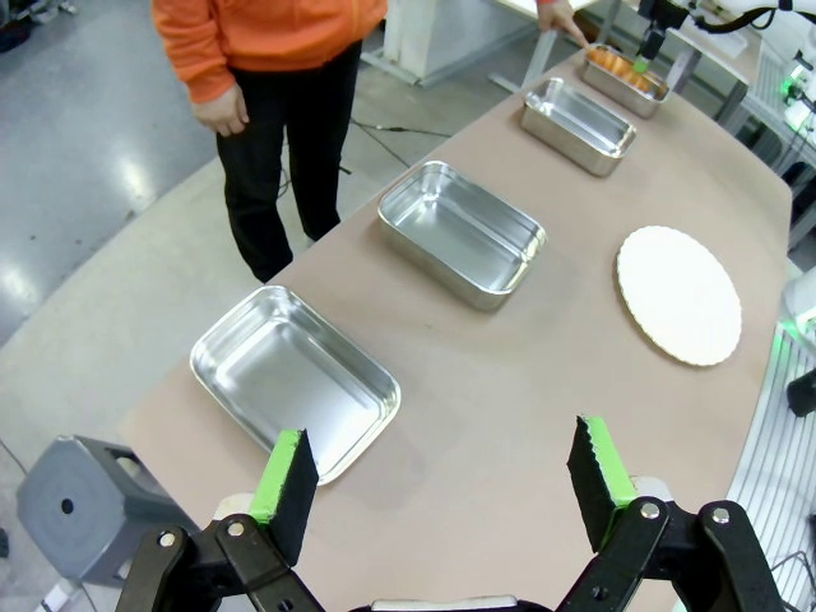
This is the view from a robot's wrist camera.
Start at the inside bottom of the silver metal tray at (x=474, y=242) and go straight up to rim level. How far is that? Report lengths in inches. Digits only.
2.0
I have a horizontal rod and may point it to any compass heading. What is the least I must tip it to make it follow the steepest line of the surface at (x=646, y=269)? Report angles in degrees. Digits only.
4
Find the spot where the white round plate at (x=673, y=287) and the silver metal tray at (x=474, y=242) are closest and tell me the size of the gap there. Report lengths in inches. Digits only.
4.8
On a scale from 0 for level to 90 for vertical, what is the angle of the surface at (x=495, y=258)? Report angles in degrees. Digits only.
3
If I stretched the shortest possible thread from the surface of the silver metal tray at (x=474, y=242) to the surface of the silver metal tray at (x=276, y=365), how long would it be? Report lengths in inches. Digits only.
5.0
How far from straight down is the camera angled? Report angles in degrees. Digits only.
29
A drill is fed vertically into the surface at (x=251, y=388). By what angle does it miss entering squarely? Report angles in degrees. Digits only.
2
